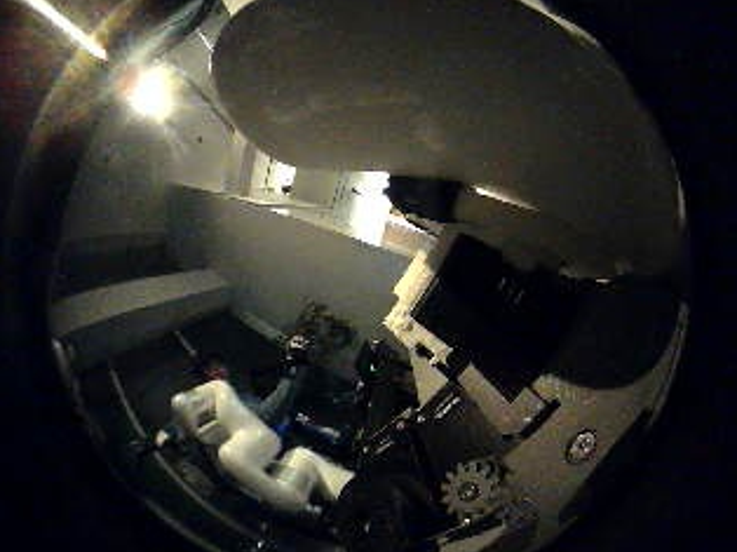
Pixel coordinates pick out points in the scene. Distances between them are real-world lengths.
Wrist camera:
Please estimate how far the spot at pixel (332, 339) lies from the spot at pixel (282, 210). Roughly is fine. Approximately 6 ft.
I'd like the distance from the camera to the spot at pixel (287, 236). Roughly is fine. Approximately 7 ft.
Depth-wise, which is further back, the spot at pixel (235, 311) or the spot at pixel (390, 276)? The spot at pixel (235, 311).
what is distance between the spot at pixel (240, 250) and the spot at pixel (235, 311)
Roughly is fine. Approximately 4 ft.
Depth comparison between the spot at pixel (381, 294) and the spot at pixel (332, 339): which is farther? The spot at pixel (332, 339).
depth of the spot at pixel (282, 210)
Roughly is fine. Approximately 7 ft.
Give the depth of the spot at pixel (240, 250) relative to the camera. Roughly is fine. Approximately 7 ft.
